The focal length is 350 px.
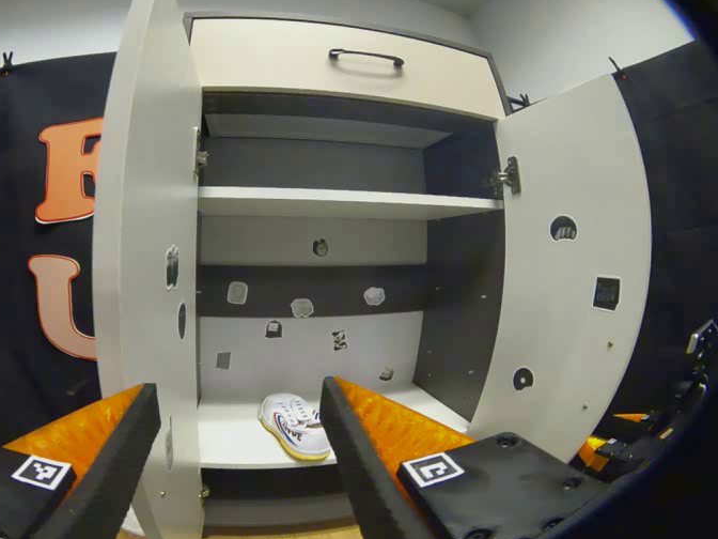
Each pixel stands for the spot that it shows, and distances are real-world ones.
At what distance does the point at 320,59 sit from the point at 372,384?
31.70 inches

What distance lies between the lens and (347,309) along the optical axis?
30.65 inches

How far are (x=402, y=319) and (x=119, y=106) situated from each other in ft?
2.605

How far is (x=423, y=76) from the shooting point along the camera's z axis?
1.578 ft

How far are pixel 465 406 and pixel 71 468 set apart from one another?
27.28 inches

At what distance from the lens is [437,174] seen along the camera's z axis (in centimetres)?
73.0

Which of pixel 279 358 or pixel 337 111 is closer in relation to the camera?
pixel 337 111

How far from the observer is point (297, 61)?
39.1cm

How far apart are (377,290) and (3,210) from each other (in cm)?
99.7

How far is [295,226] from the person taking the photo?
0.691 metres

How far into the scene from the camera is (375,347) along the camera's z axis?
0.826 metres

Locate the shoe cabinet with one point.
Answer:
(341,201)

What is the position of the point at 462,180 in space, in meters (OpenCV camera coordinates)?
(0.221, -0.192, 0.660)

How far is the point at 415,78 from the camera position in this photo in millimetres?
472

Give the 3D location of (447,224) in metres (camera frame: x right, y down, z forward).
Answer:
(0.197, -0.104, 0.729)

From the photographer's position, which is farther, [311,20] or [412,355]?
[412,355]

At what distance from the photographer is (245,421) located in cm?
57.4

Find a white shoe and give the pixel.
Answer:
[295,425]

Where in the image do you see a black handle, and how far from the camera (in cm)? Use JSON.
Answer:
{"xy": [363, 57], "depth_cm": 43.2}

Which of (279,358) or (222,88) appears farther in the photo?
(279,358)
